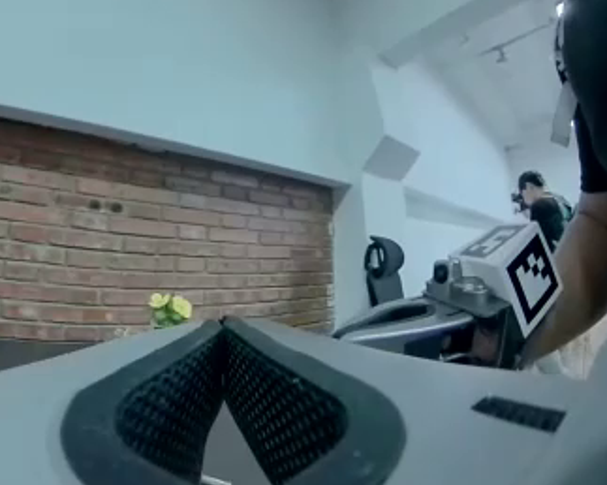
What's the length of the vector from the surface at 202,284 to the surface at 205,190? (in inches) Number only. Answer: 13.5
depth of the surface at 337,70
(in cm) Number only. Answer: 141.1
